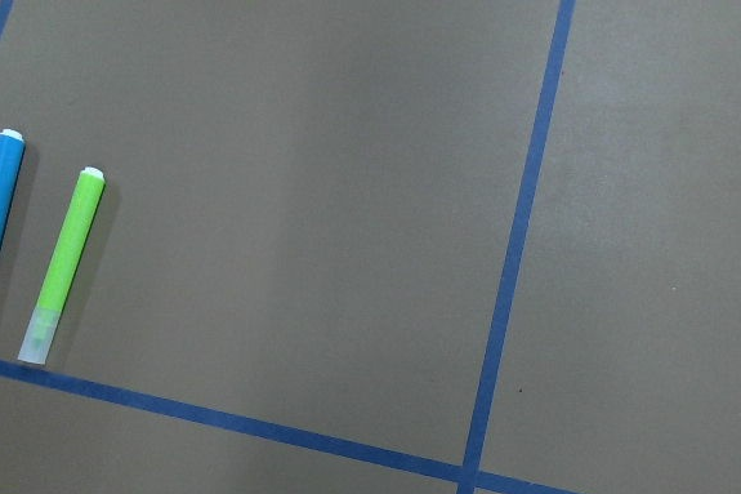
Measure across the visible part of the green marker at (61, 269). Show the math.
True span ≈ 13.2 cm
Endpoints: (30, 363), (95, 170)
Span in the image = √((95 - 30)² + (363 - 170)²) = 204 px
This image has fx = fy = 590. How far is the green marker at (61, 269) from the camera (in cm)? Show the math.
Distance from the camera = focal length · true span / span in the image = 590 · 13.2 / 204 = 38.2 cm
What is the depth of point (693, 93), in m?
0.394
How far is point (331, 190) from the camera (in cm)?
39.6
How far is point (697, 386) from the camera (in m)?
0.362
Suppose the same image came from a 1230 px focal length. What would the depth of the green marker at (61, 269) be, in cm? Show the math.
Distance from the camera = focal length · true span / span in the image = 1230 · 13.2 / 204 = 79.6 cm
